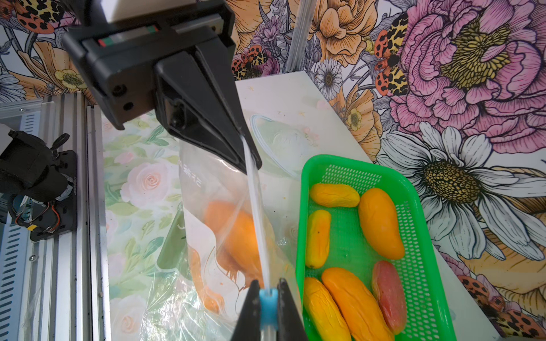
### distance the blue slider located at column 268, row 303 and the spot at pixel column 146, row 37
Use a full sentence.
The segment joining the blue slider located at column 268, row 303 and the spot at pixel column 146, row 37 has a length of 14.3 cm.

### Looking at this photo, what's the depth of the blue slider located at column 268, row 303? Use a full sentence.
In this image, the depth of the blue slider located at column 268, row 303 is roughly 8.1 cm.

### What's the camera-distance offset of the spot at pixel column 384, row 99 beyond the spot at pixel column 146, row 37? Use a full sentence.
The extra depth of the spot at pixel column 384, row 99 over the spot at pixel column 146, row 37 is 39.8 cm.

